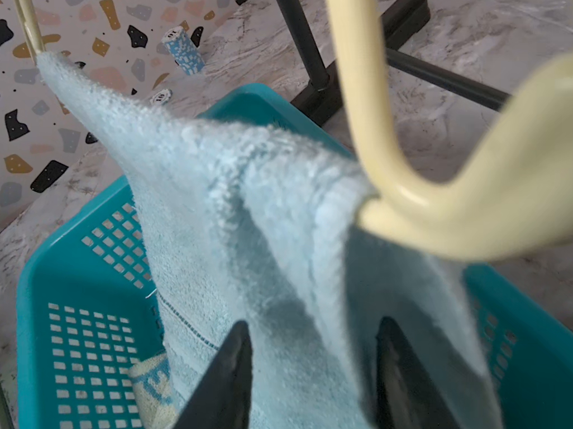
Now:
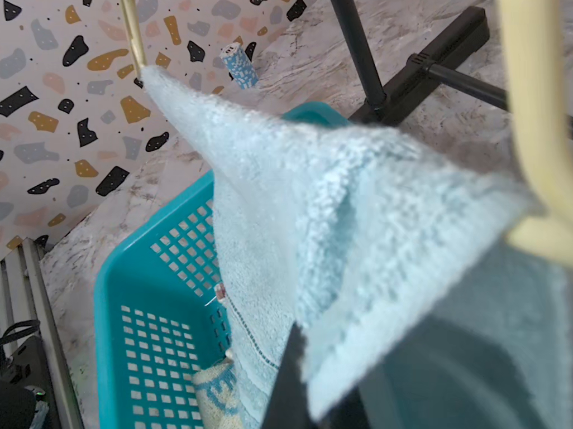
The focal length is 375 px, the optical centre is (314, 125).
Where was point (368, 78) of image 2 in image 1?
[311, 60]
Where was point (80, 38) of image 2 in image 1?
[2, 22]
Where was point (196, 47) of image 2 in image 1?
[138, 32]
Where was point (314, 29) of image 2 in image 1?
[262, 13]
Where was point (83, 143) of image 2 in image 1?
[13, 137]
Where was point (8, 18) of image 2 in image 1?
out of view
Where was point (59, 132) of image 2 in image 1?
out of view
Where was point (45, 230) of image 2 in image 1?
out of view
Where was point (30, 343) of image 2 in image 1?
out of view
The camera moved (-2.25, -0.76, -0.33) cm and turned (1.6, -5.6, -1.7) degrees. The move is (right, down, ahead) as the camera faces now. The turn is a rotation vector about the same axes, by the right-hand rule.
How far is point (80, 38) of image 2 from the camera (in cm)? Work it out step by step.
Match in image 1: (2, 22)
Lens distortion: small, but non-square pixels can throw off triangulation
Depth by eye ~ 59.6 cm
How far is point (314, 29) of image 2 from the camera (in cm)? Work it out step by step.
Match in image 1: (262, 13)
Lens distortion: small, but non-square pixels can throw off triangulation
Depth by eye ~ 71.0 cm
